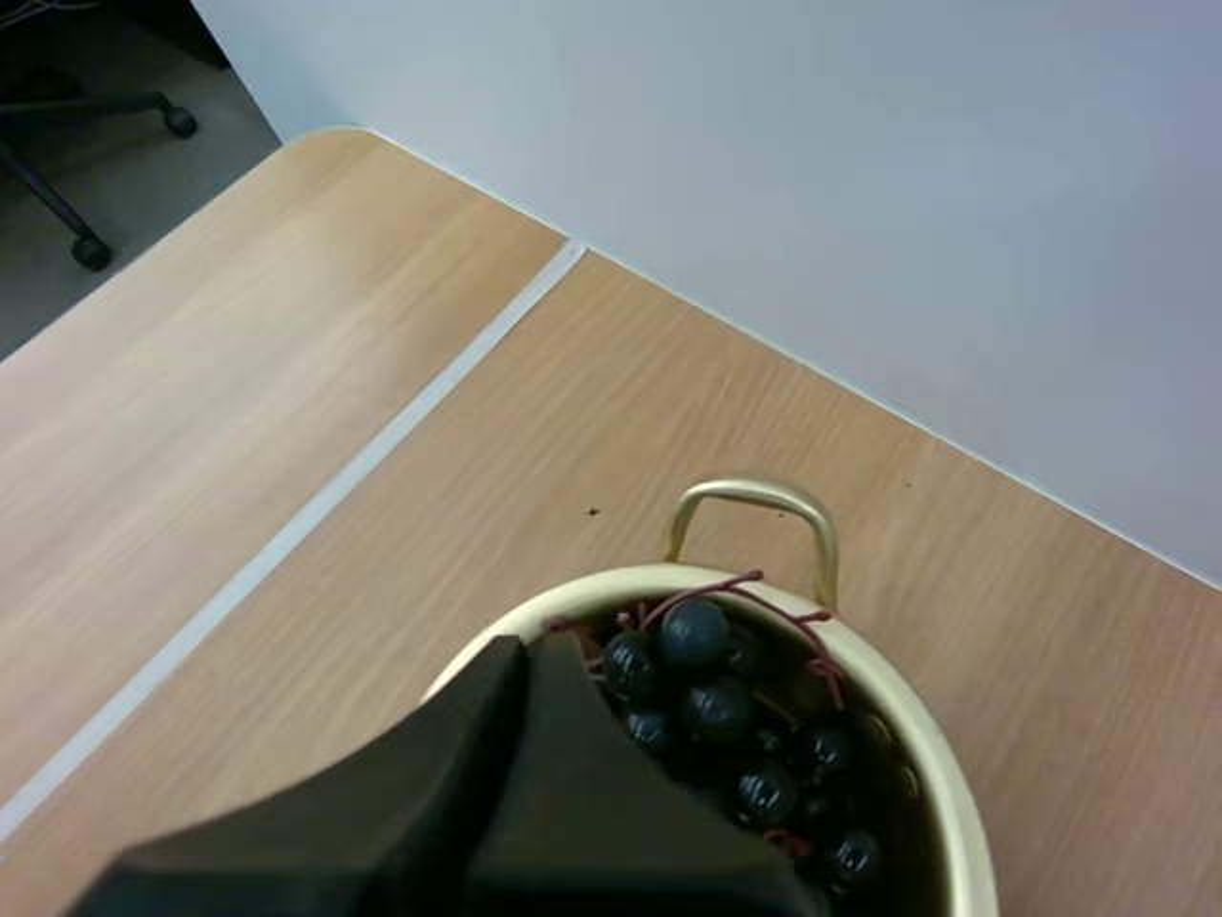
Does the width of the grape seen at (694, 639) exceed 9 millimeters? (Y/N) Y
